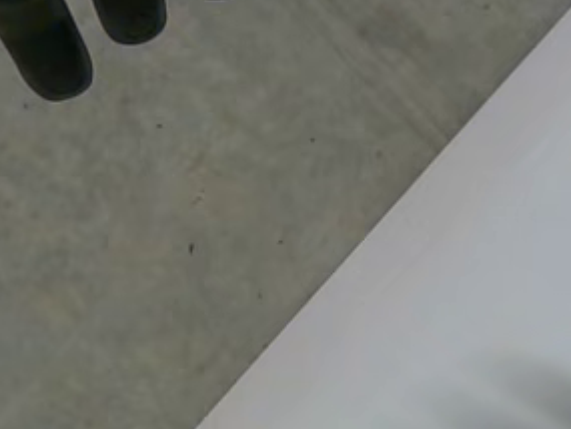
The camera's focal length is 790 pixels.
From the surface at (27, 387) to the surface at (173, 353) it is 11.2 centimetres.
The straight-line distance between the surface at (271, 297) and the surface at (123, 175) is 15.1 centimetres.
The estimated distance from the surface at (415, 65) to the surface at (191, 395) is 33.0 centimetres.
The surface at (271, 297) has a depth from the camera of 64.8 centimetres.
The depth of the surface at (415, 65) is 66.4 centimetres.
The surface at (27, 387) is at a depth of 61.5 centimetres.
